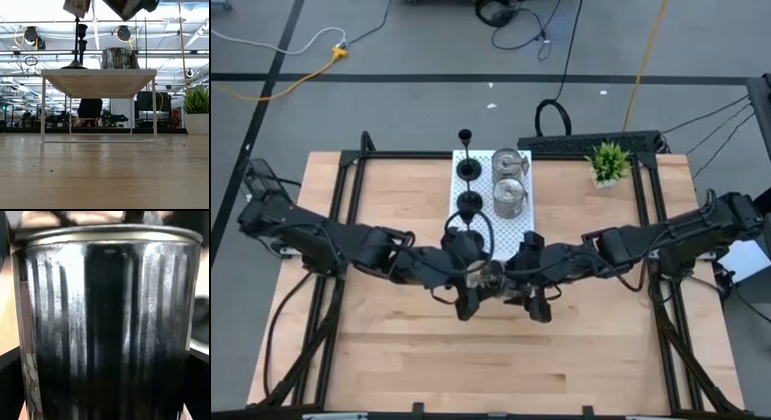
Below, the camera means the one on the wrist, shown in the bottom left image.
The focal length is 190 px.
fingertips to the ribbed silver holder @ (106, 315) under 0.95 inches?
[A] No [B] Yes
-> A
